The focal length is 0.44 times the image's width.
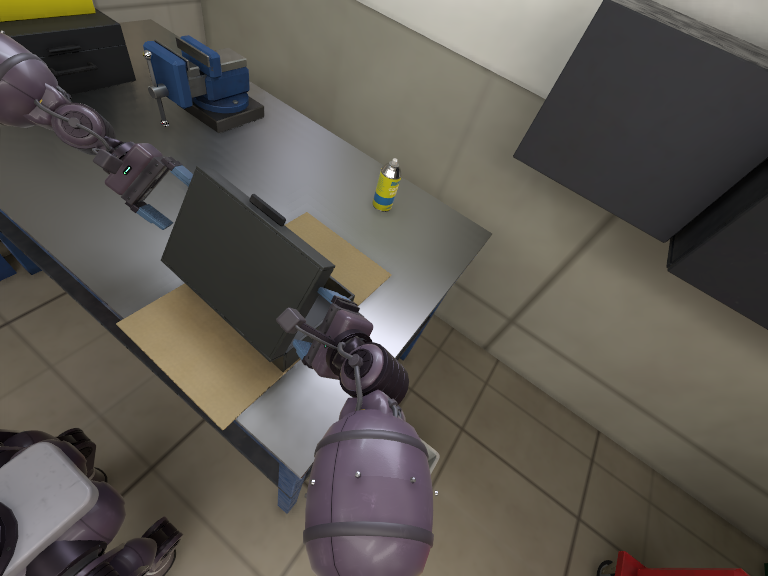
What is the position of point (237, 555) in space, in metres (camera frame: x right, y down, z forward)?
(-0.487, 0.890, 1.188)

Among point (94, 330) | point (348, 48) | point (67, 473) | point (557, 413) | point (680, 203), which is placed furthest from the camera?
point (557, 413)

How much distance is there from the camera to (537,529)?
4.771 feet

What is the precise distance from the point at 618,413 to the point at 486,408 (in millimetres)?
602

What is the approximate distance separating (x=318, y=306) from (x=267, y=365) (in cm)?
17.1

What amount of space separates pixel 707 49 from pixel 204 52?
1.16m

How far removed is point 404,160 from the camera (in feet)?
5.03

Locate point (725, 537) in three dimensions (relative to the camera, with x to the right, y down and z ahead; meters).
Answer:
(1.551, 1.133, 1.621)

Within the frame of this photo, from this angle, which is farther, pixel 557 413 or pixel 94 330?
pixel 557 413

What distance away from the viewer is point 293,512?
1.29 meters

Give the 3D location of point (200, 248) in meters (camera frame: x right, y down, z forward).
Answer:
(-0.325, -0.070, 0.632)

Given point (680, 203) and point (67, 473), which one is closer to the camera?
point (67, 473)

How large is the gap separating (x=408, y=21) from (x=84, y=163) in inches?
42.29

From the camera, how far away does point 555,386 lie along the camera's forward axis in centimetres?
179.4

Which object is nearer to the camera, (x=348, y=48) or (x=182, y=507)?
(x=182, y=507)

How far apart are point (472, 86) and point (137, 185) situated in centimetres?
106.6

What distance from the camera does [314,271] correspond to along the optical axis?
0.55 metres

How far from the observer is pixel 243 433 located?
3.411 feet

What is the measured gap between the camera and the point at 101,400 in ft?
4.48

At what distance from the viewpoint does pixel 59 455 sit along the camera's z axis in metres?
0.76

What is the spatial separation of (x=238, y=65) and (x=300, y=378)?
978 millimetres

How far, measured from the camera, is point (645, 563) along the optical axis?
1.47 m

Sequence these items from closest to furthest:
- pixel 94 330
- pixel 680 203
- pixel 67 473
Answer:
pixel 67 473 → pixel 680 203 → pixel 94 330
